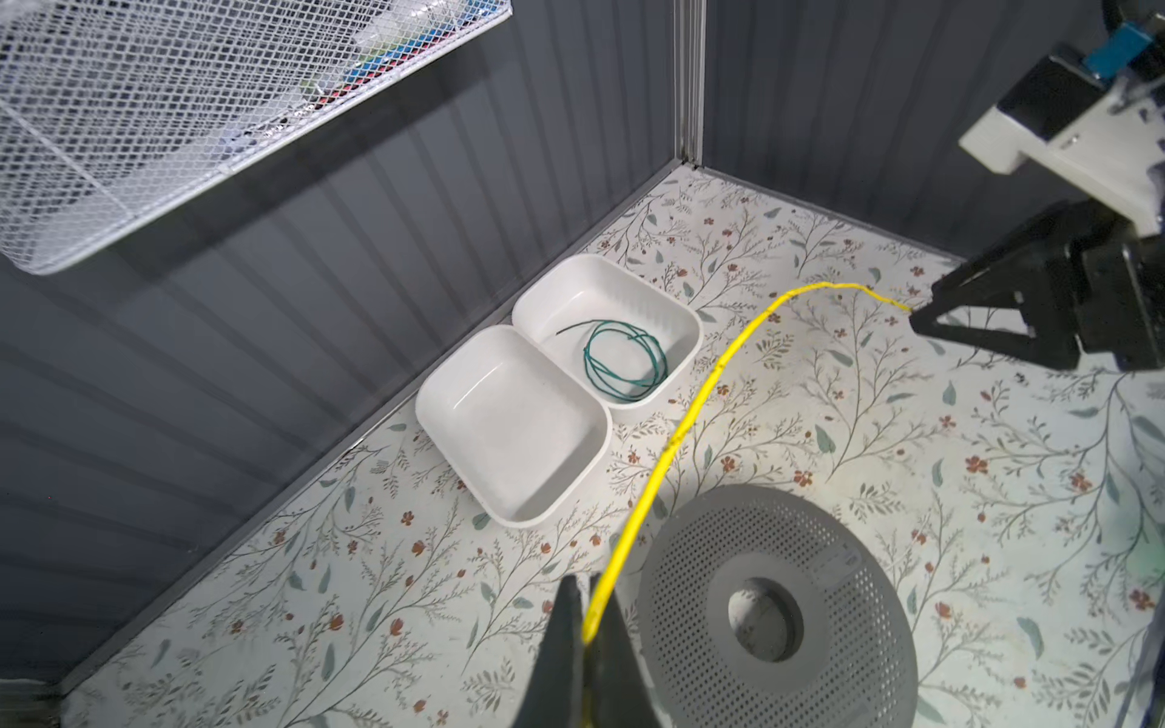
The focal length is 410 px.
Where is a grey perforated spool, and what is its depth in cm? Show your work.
Position in the image: (843, 680)
Endpoints: (638, 606), (901, 606)
Size in pixels = 901 - 638 = 263 px
Actual size ~ 19.9 cm
Distance from the camera = focal length * actual size / size in pixels = 410 * 19.9 / 263 = 31.0 cm
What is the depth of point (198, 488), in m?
0.502
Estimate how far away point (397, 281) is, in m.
0.549
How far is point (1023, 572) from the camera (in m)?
0.357
